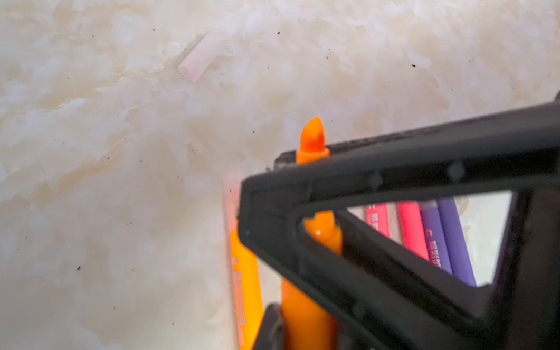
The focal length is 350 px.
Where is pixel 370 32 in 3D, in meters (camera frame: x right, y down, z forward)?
(0.085, -0.126, 0.315)

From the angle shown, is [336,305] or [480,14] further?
[480,14]

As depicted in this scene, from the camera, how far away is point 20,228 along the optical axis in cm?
21.5

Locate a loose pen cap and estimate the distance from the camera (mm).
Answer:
(199, 60), 265 mm

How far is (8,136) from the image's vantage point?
22.6cm

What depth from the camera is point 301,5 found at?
1.003 feet

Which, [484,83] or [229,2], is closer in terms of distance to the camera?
[229,2]

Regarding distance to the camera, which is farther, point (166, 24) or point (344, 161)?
point (166, 24)

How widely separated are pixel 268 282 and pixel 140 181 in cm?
10.1

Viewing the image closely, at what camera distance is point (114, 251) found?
0.731ft

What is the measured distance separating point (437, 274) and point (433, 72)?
274 mm

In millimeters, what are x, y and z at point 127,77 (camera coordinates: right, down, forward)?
(-105, -66, 252)

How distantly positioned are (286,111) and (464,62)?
0.200 m

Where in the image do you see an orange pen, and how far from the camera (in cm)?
[309,343], 8.9 cm

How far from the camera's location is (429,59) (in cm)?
32.4

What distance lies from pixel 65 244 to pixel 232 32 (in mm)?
177

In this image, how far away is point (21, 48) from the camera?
0.241 m

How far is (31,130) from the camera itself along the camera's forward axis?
0.229m

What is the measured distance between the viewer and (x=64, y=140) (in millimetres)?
232
